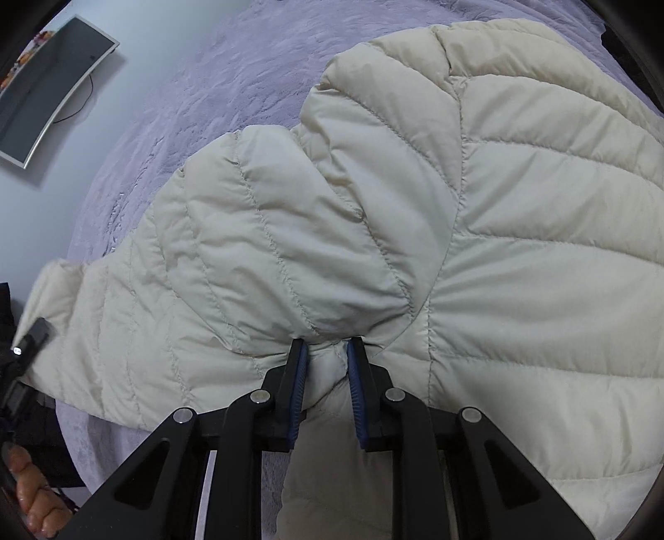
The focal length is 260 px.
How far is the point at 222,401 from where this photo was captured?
0.344ft

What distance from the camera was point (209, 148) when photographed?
0.12m

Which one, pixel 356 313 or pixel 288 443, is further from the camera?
pixel 356 313

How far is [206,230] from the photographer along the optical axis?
0.11 meters

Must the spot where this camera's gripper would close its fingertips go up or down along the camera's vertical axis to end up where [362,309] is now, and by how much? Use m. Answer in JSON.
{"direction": "up", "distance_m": 0.026}

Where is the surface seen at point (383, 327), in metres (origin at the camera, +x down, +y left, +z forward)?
(0.018, -0.023, 0.099)

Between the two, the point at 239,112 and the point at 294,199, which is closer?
the point at 294,199

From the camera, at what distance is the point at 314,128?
101mm

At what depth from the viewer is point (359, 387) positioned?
0.08 m

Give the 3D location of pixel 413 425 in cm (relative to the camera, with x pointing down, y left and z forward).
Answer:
(4.0, -2.4, 6.0)

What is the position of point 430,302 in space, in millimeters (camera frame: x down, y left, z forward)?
(8, -41, 94)

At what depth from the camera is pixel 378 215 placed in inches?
3.56

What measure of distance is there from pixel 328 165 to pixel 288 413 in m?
0.09

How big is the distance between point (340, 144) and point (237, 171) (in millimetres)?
49

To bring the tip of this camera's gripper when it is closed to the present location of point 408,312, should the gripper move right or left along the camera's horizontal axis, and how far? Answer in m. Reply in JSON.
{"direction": "right", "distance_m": 0.031}

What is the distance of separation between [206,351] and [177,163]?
0.17m

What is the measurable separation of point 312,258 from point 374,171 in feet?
0.14

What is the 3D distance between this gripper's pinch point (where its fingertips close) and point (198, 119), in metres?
0.25

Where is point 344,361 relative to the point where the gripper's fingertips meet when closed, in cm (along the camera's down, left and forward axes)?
(-0.4, -0.6, -2.8)

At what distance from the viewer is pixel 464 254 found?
9.0cm

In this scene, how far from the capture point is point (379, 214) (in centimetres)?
9.0

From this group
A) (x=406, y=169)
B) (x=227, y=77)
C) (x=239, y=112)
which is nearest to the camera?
(x=406, y=169)

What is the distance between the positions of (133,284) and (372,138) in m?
0.17

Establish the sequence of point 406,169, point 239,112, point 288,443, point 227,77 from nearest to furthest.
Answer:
point 288,443 → point 406,169 → point 239,112 → point 227,77

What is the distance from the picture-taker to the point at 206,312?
112 mm

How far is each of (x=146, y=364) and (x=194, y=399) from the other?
4.2 cm
